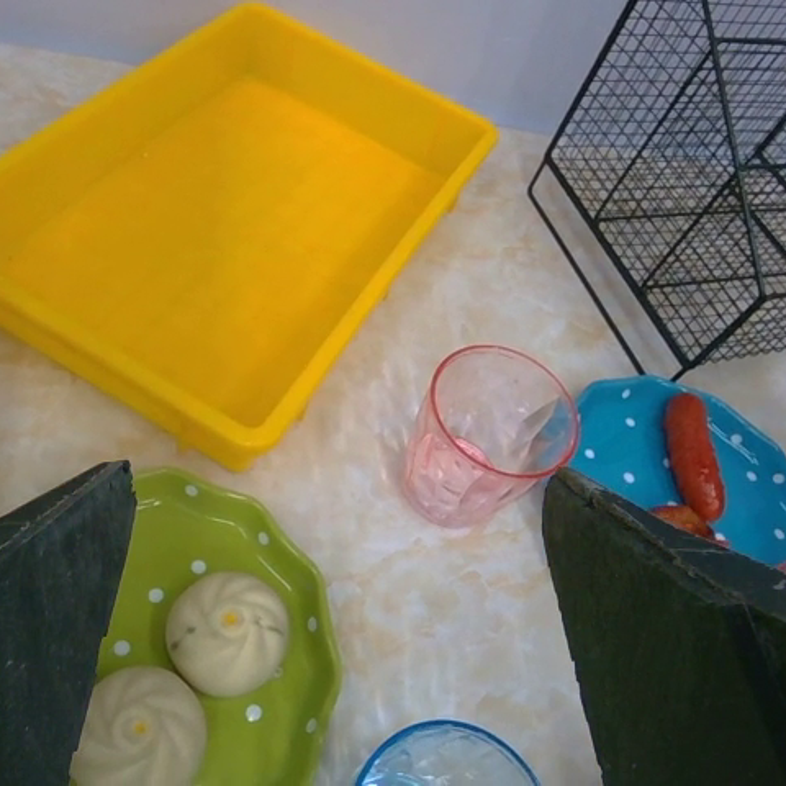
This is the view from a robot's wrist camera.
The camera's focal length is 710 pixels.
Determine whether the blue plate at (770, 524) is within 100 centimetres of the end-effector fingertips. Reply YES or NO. YES
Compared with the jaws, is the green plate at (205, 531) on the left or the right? Should be left.
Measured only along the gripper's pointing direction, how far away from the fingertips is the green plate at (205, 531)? About 109 millimetres.
